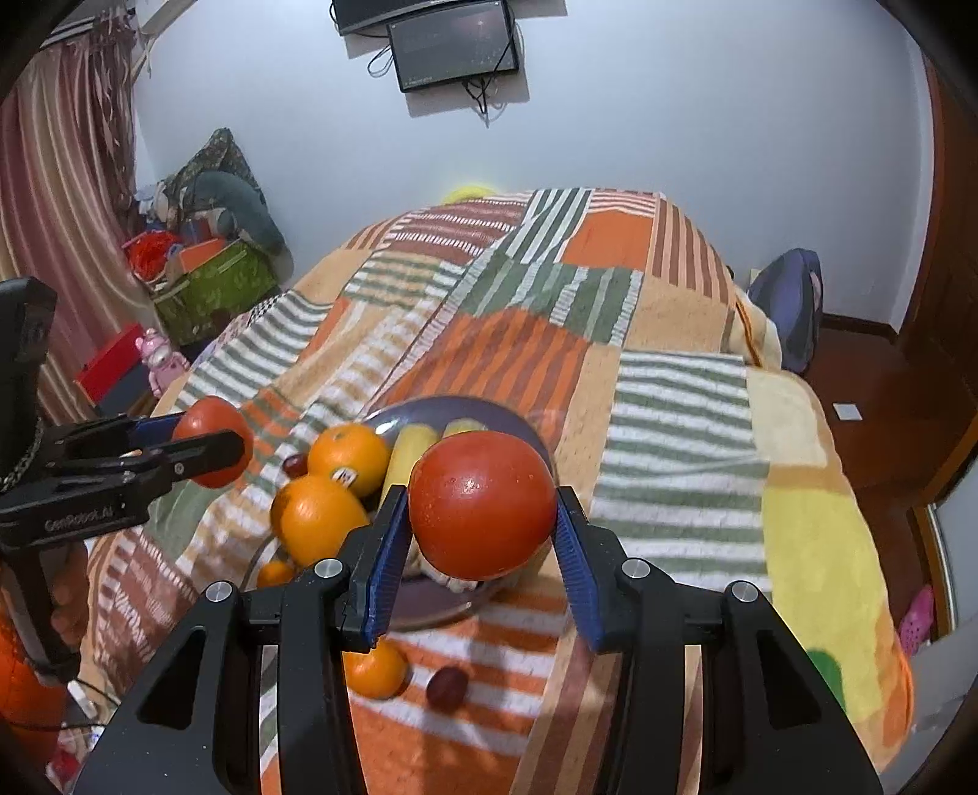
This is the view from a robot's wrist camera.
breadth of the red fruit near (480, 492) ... 4.2 cm
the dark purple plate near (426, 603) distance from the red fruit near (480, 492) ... 13.4 cm
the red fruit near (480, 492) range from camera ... 9.7 cm
